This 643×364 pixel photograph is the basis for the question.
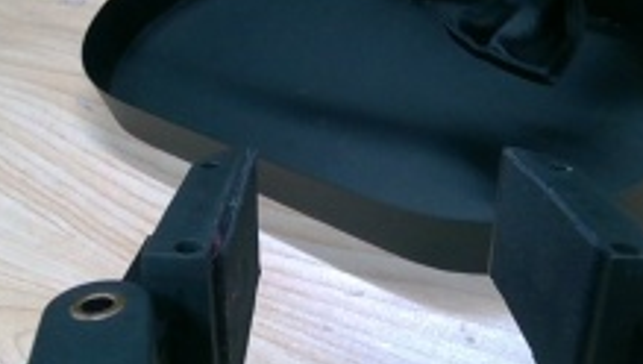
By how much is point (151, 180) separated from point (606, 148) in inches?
7.43

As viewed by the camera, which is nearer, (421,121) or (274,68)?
(421,121)

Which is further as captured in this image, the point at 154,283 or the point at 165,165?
the point at 165,165

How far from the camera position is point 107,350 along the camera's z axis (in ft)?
0.20

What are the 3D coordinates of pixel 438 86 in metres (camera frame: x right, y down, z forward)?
(0.051, -0.042, 0.279)

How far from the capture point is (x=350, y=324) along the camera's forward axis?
8.42 inches

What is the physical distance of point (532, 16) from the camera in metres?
0.21

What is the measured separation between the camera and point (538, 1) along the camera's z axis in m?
0.21

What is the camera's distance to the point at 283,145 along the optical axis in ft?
0.91

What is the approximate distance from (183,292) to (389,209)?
0.14 meters

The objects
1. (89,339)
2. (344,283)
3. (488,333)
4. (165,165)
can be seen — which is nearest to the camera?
(89,339)

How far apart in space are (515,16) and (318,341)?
5.01 inches

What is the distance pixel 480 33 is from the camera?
0.729 feet

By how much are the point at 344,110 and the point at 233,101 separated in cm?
5.8

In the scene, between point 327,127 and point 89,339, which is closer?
point 89,339

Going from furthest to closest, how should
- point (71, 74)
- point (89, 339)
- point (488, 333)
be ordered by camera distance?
point (71, 74) → point (488, 333) → point (89, 339)

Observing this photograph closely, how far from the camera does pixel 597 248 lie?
73 mm

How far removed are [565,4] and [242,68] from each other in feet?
0.55

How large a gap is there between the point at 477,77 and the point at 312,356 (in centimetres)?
14.1

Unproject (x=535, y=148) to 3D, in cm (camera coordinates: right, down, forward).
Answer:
(8.2, -1.3, 24.2)

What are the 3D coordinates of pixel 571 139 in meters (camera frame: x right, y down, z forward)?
(0.095, -0.016, 0.241)

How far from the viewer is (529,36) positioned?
0.695ft

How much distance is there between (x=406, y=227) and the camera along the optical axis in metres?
0.21
